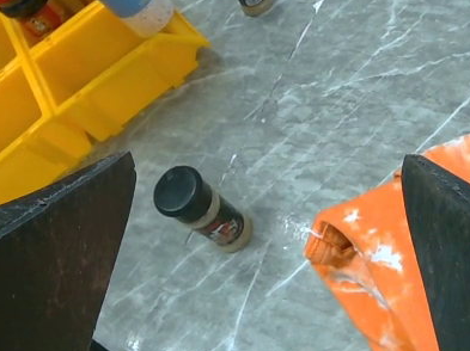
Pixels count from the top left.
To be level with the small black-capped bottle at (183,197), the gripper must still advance 0.089 meters.
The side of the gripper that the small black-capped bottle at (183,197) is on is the left.
